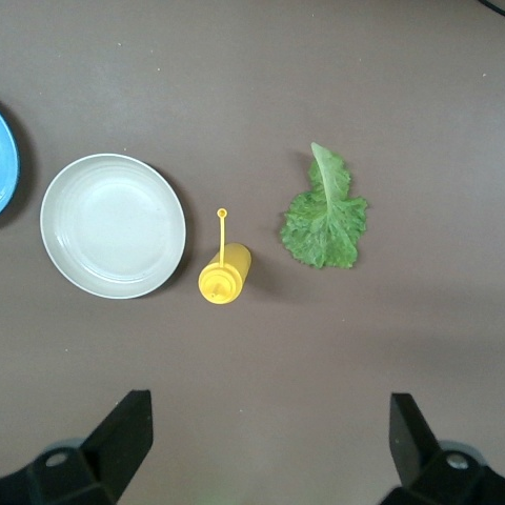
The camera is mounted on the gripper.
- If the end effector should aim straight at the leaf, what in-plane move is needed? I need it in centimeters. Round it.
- Right 5 cm / up 6 cm
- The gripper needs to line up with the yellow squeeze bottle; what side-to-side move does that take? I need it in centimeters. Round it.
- Left 7 cm
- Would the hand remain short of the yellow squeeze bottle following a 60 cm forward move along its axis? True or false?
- False
